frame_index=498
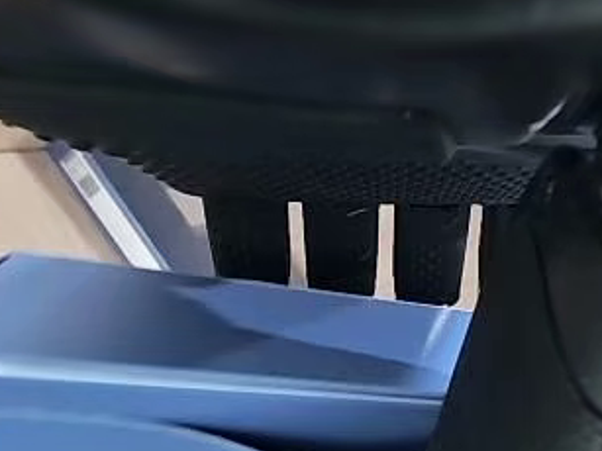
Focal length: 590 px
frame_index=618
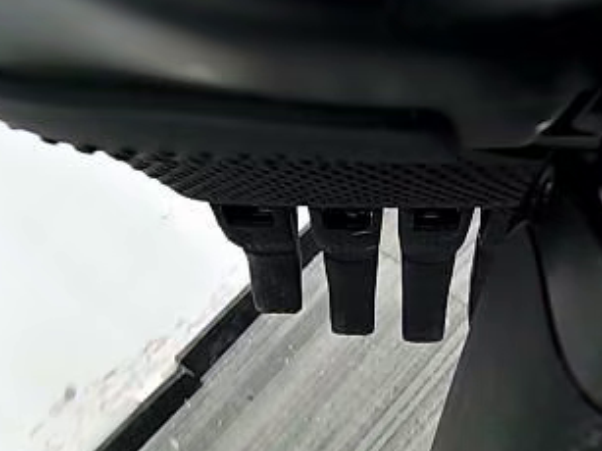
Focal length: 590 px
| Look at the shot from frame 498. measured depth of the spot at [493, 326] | 2.6 in |
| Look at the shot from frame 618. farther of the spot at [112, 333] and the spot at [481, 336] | the spot at [112, 333] |
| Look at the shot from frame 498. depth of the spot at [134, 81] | 2.6 in |
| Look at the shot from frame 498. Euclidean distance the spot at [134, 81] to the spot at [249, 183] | 1.1 in |
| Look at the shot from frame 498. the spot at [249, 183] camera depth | 3.6 in |
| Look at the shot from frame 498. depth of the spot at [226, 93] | 2.6 in |
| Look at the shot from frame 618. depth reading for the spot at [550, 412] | 2.2 in |
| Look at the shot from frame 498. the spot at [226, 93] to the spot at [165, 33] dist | 0.3 in |
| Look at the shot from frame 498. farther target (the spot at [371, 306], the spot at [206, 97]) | the spot at [371, 306] |
